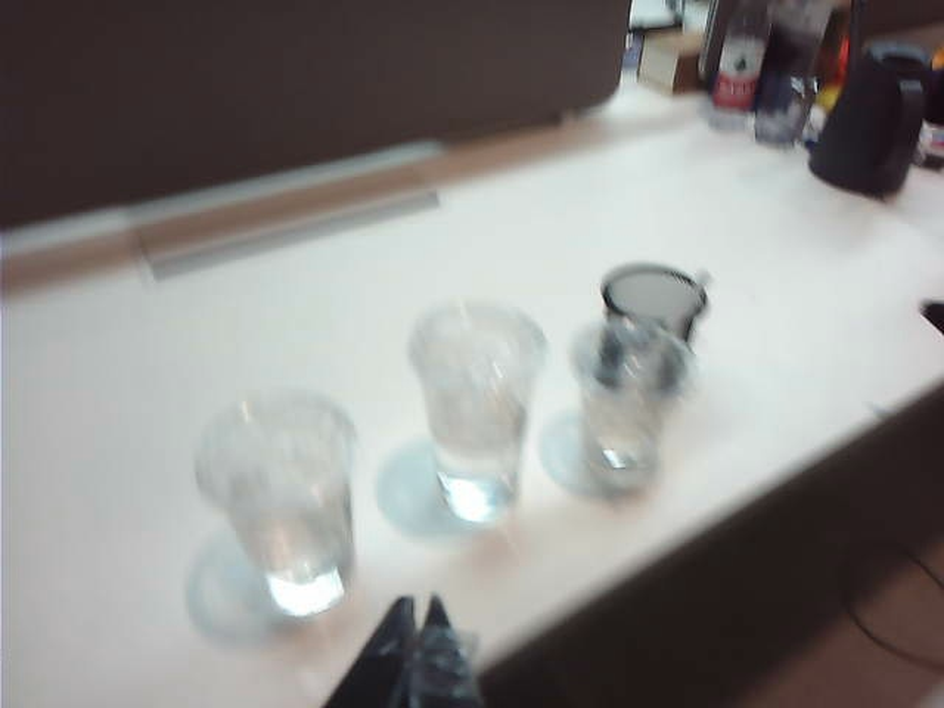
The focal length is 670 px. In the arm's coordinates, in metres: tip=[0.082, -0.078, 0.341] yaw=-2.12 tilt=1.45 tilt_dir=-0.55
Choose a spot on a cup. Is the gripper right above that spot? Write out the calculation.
Cup: pixel (273, 456)
Spot straight below the gripper: below the image
Offset right in the image ≈ -0.127 m
Offset up in the image ≈ 0.242 m
Image right, in the arm's axes = (cos(yaw), sin(yaw)) = (cos(-2.12), sin(-2.12)) = (-0.522, -0.853)
Image up, in the arm's axes = (-sin(yaw), cos(yaw)) = (0.853, -0.522)
Move = offset right × image right + offset up × image up = -0.127 × (-0.522, -0.853) + 0.242 × (0.853, -0.522) = (0.273, -0.018) m
Goal = tip + move = (0.082, -0.078) + (0.273, -0.018) = (0.355, -0.096) m
Length of the move = √(0.273² + (-0.018)²) = 0.274 m
Lined up (within 0.02 m)? 0.274 ≥ 0.02, so no
